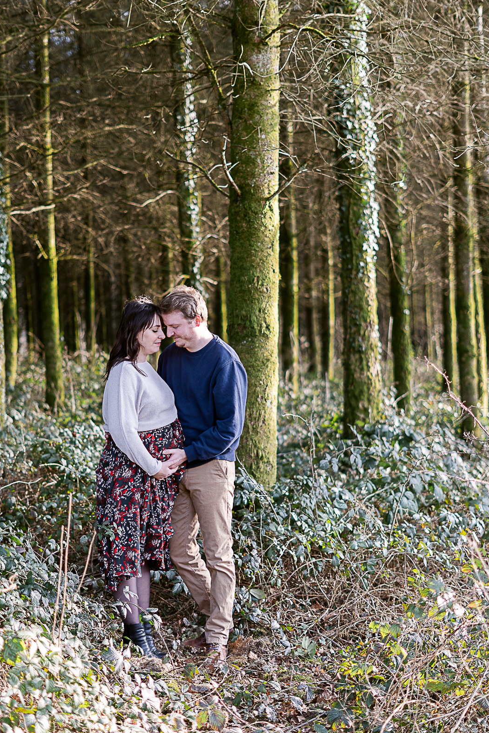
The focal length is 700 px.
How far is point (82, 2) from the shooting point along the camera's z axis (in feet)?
30.8

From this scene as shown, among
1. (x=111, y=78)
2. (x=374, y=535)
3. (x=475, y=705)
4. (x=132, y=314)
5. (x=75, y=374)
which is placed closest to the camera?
(x=475, y=705)

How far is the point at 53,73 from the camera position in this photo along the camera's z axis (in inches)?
581

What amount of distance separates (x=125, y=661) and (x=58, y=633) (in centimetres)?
46

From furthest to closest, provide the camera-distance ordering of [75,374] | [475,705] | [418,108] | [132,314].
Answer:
[75,374]
[418,108]
[132,314]
[475,705]

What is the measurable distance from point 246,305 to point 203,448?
1.64 metres

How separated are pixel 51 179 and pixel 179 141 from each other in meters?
2.87

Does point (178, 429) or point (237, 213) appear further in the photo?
point (237, 213)

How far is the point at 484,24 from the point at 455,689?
781 centimetres

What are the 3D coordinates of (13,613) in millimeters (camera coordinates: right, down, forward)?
(-1310, 1402, 3890)

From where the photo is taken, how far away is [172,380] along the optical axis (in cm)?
470

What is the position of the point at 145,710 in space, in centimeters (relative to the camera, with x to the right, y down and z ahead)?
(-53, 185, 368)

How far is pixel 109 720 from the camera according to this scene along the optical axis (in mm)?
3293

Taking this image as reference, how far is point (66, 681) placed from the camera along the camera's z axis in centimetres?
339

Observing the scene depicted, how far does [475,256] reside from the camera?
12.0m

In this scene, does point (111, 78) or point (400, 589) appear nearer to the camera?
point (400, 589)

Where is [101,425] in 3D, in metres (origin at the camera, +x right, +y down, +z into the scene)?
(-1.91, 0.78, 9.24)

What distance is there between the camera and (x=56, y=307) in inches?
474

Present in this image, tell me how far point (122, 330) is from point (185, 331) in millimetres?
398

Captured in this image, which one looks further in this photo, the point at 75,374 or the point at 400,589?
the point at 75,374

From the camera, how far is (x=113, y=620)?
4.45m

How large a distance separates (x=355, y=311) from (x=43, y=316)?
6.36 m

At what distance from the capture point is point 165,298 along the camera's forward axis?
448cm
